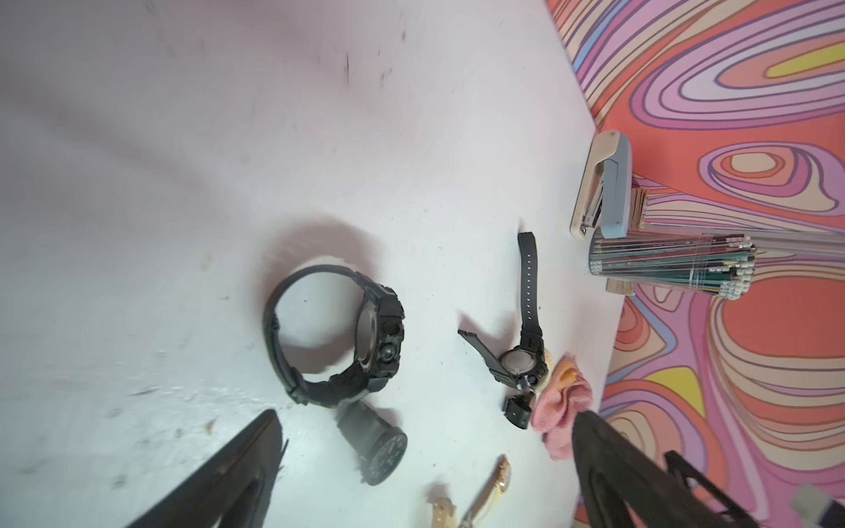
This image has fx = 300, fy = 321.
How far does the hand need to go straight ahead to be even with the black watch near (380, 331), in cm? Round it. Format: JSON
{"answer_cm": 6}
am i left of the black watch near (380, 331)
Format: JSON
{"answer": false}
